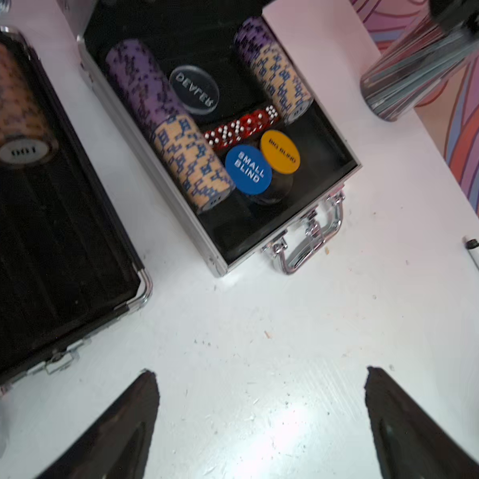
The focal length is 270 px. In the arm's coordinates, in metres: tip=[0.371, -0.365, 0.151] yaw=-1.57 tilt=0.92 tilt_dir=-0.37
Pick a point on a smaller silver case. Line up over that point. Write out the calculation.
Smaller silver case: at (147, 136)
Where the gripper would land: (184, 365)
Gap right in the picture: about -0.051 m
Gap up in the picture: about 0.158 m
Picture right, in the arm's axes = (cos(yaw), sin(yaw)) = (cos(-1.57), sin(-1.57)) = (0.001, -1.000)
Picture up, in the arm's axes = (-sin(yaw), cos(yaw)) = (1.000, 0.001)
Move = gap right * picture right + gap up * picture up = -0.051 * (0.001, -1.000) + 0.158 * (1.000, 0.001) = (0.158, 0.051) m
Goal = tip + move = (0.371, -0.365) + (0.158, 0.051) = (0.529, -0.314) m
Length of the move = sqrt(0.158^2 + 0.051^2) = 0.166 m
Lined up to begin with (within 0.02 m)? 0.166 >= 0.02, so no
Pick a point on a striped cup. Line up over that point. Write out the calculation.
Striped cup: at (408, 83)
Where the gripper would land: (184, 365)
Gap right in the picture: about 0.251 m
Gap up in the picture: about 0.318 m
Picture right, in the arm's axes = (cos(yaw), sin(yaw)) = (cos(-1.57), sin(-1.57)) = (0.001, -1.000)
Picture up, in the arm's axes = (-sin(yaw), cos(yaw)) = (1.000, 0.001)
Move = gap right * picture right + gap up * picture up = 0.251 * (0.001, -1.000) + 0.318 * (1.000, 0.001) = (0.318, -0.251) m
Goal = tip + move = (0.371, -0.365) + (0.318, -0.251) = (0.689, -0.616) m
Length of the move = sqrt(0.318^2 + (-0.251)^2) = 0.405 m
Lined up to begin with (within 0.02 m)? 0.405 >= 0.02, so no
